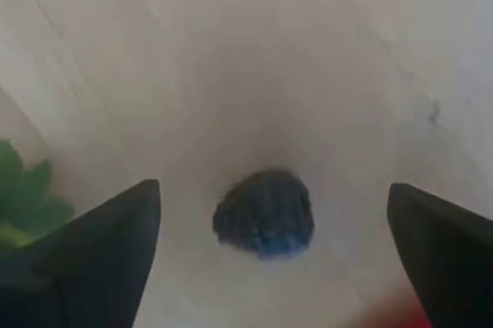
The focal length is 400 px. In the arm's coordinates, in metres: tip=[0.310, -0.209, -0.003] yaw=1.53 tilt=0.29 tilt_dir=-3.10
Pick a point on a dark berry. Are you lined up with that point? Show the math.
Dark berry: at (264, 214)
Spot straight below the gripper: (276, 210)
Offset right in the picture ≈ -0.003 m
Offset up in the picture ≈ 0.002 m
Picture right, in the arm's axes = (cos(yaw), sin(yaw)) = (cos(1.53), sin(1.53)) = (0.041, 0.999)
Picture up, in the arm's axes = (-sin(yaw), cos(yaw)) = (-0.999, 0.041)
Move = offset right × picture right + offset up × picture up = -0.003 × (0.041, 0.999) + 0.002 × (-0.999, 0.041) = (-0.002, -0.003) m
New position = tip + move = (0.310, -0.209) + (-0.002, -0.003) = (0.308, -0.212) m
Length of the move = √((-0.002)² + (-0.003)²) = 0.004 m
Lined up (within 0.02 m)? 0.004 < 0.02, so yes
